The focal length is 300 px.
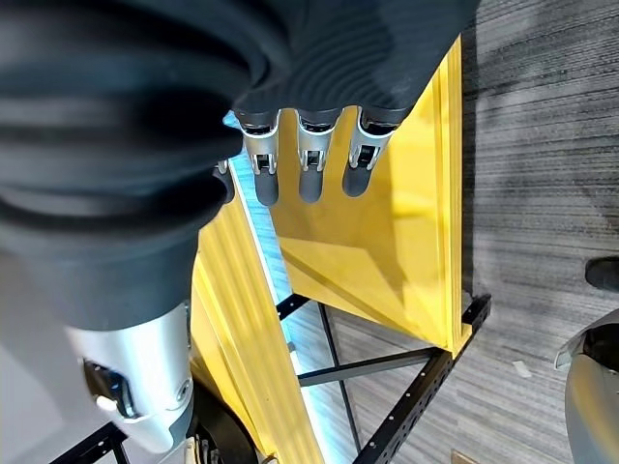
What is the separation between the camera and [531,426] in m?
0.723

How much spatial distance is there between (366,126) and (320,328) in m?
1.020

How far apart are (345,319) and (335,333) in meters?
0.104

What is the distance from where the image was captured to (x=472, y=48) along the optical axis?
1.687ft

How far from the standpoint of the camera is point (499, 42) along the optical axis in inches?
19.06

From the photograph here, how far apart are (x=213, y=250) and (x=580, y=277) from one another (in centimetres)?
65.1

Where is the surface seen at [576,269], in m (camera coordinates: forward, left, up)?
(0.532, -0.494, -0.037)

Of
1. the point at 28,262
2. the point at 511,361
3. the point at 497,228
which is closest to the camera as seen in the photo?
the point at 28,262

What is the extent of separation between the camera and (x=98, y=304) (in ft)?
0.198

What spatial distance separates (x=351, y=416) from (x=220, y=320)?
1.248m

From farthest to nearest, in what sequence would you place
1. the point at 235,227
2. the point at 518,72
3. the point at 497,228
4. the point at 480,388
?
the point at 480,388, the point at 497,228, the point at 518,72, the point at 235,227

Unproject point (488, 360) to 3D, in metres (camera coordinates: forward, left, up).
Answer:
(0.729, -0.462, -0.268)

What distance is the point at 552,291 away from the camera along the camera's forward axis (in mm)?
572

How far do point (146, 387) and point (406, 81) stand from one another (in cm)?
11.2

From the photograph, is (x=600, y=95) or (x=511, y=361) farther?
(x=511, y=361)

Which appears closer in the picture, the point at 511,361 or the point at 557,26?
the point at 557,26

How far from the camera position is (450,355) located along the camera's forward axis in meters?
0.566

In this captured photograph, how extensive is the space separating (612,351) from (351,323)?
0.726m

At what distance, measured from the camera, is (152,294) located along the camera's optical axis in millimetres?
64

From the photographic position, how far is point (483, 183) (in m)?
0.582

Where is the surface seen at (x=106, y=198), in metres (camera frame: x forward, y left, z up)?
(0.051, 0.031, 0.008)

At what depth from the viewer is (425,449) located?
3.455ft

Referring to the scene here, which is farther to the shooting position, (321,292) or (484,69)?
(321,292)
